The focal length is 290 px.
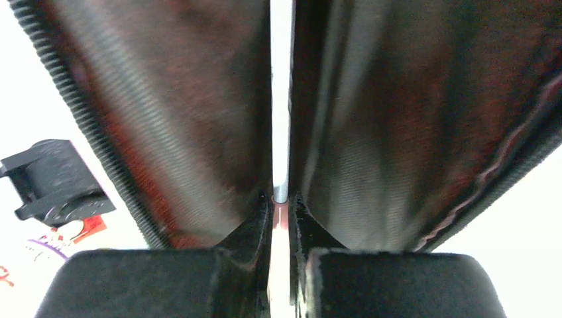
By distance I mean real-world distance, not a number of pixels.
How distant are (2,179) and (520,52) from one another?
1.290 ft

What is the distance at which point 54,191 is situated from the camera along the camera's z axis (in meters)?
0.273

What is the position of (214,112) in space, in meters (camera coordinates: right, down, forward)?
(-0.029, -0.021, 0.120)

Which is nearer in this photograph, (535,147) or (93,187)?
(535,147)

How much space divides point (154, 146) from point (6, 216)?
0.245 meters

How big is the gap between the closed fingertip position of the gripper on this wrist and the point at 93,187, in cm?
24.0

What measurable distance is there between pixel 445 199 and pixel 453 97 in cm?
5.7

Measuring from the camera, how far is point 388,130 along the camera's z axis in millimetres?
142

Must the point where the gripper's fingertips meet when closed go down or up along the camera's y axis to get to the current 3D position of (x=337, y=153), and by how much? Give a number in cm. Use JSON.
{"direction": "up", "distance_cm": 2.3}

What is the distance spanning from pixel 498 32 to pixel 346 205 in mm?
105

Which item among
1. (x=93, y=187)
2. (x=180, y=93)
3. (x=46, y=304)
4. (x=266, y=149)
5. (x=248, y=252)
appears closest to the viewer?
(x=46, y=304)

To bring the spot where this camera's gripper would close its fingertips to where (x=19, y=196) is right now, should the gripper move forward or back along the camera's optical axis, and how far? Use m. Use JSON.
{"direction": "forward", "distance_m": 0.112}

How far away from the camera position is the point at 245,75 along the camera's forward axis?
4.60 inches

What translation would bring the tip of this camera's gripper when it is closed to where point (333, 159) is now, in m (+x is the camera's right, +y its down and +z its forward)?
(0.027, -0.019, 0.002)

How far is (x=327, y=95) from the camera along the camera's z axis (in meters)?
0.137

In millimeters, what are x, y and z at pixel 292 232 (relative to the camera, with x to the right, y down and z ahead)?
(3, 22, 90)

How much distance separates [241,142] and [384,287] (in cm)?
10.6

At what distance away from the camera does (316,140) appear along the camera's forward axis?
0.147 metres

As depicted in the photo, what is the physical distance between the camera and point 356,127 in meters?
0.143

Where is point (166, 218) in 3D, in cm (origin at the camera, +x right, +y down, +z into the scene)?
(-5.4, 2.6, 13.0)

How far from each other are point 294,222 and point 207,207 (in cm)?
5.5

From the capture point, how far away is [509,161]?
138 millimetres

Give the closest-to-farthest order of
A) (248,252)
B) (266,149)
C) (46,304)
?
(46,304) → (248,252) → (266,149)

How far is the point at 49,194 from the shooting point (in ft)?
0.890

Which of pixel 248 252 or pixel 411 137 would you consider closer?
pixel 248 252

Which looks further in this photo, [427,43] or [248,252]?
[427,43]

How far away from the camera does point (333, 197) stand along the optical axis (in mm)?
160
